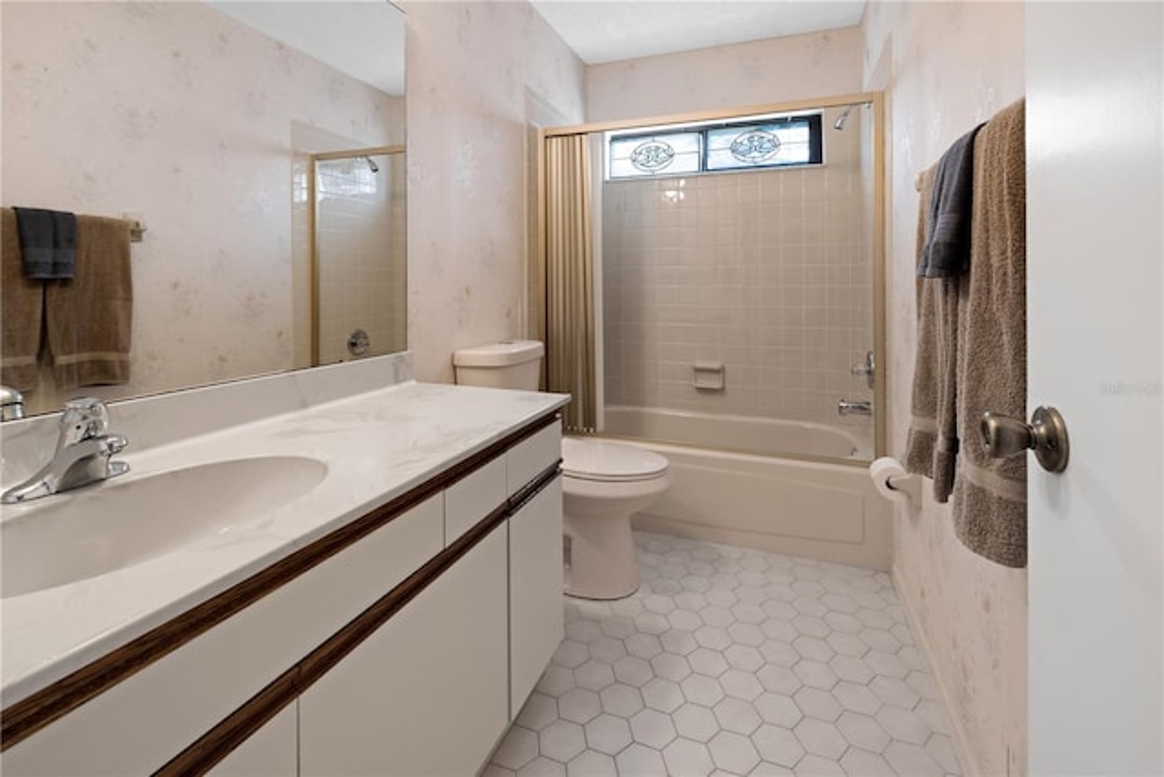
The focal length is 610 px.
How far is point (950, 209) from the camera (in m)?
1.024
